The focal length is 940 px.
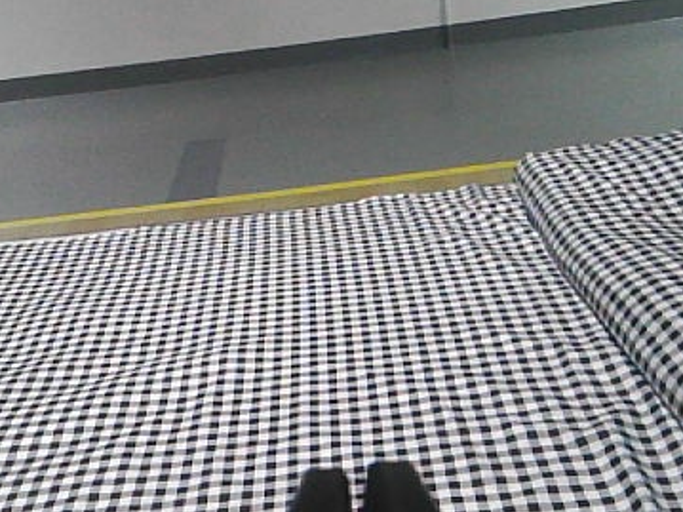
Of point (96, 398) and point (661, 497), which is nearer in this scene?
point (661, 497)

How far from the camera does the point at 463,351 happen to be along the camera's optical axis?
1022 millimetres

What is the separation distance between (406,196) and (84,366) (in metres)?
0.59

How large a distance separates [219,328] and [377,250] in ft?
0.88

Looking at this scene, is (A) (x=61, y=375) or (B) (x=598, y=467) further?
(A) (x=61, y=375)

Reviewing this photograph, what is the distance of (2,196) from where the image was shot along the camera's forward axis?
10.931 feet

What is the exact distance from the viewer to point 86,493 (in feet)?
2.85

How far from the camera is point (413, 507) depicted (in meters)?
0.11

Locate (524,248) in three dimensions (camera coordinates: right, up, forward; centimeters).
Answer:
(24.1, 0.9, 124.1)

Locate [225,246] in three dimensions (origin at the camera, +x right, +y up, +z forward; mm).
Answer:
(-170, 13, 1384)

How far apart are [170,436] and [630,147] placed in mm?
782

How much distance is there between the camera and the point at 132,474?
88.7cm

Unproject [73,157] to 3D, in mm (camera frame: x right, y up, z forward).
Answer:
(-1026, 376, 3658)

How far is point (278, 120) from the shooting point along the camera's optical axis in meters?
3.75

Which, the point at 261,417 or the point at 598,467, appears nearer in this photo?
the point at 598,467

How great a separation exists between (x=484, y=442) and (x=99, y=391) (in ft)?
1.44

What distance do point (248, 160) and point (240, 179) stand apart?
18.3 centimetres

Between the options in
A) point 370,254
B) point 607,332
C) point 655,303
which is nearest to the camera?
point 655,303

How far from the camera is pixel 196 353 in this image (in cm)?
109.4

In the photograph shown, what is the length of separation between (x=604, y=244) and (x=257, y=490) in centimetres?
51.2

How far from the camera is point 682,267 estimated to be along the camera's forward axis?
995mm

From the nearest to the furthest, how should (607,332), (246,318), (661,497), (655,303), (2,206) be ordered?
(661,497) < (655,303) < (607,332) < (246,318) < (2,206)

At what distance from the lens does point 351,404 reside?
37.50 inches
